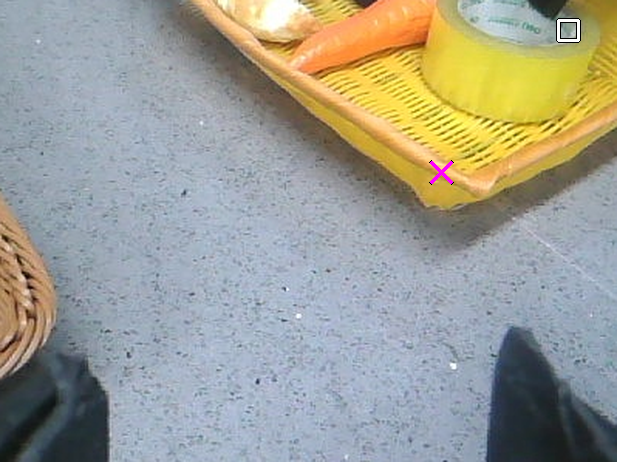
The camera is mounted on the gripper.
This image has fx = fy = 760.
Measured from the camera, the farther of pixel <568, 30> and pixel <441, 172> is pixel <568, 30>.
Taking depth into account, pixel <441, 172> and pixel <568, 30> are 7.6 inches apart.
